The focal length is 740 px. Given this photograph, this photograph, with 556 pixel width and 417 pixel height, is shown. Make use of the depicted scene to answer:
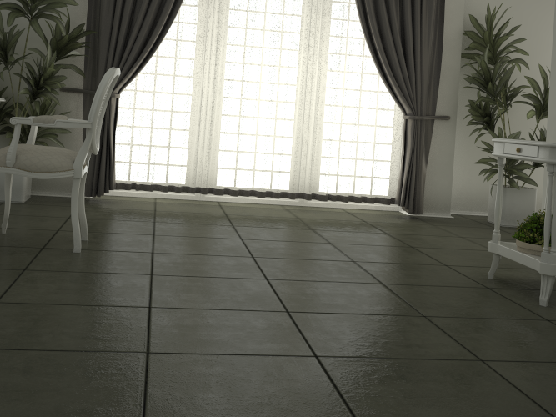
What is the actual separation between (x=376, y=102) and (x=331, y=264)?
9.64 ft

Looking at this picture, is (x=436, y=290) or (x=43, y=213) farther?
(x=43, y=213)

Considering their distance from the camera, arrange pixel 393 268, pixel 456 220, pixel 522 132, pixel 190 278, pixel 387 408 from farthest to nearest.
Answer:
pixel 522 132, pixel 456 220, pixel 393 268, pixel 190 278, pixel 387 408

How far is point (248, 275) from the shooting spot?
391 cm

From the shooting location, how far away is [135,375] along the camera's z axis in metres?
2.36

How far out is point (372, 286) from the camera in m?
3.88

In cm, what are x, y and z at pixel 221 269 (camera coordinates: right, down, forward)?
(-30, 32, 400)

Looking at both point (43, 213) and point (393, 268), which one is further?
point (43, 213)

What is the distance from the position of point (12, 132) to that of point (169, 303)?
3.53 meters

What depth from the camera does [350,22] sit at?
674 centimetres

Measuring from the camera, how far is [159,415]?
2078mm

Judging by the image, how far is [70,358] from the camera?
2.47 metres

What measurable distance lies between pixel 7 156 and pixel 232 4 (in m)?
3.17

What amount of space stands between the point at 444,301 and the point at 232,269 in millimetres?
1116

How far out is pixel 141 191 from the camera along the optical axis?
6946 millimetres

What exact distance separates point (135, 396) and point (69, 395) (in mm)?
184

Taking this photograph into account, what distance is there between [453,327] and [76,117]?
4.37 meters

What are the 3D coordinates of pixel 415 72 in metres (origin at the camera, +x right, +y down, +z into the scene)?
(1.27, -1.25, 6.69)

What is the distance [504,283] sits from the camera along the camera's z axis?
13.8ft

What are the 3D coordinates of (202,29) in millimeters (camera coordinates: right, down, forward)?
(-685, -1622, 6557)

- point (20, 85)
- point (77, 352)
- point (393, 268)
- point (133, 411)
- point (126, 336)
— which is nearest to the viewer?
point (133, 411)

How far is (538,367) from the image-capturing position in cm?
275

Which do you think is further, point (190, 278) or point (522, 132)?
point (522, 132)
